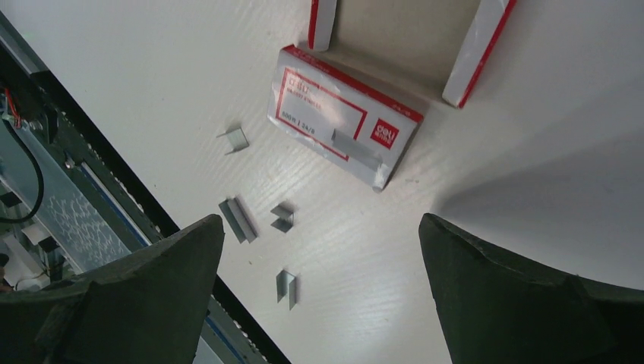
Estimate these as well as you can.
the box at pixel <347, 120> observed depth (millimetres)	140
true length of the box at pixel <347, 120> (millimetres)	68
the box at pixel <347, 120> breadth (millimetres)	38
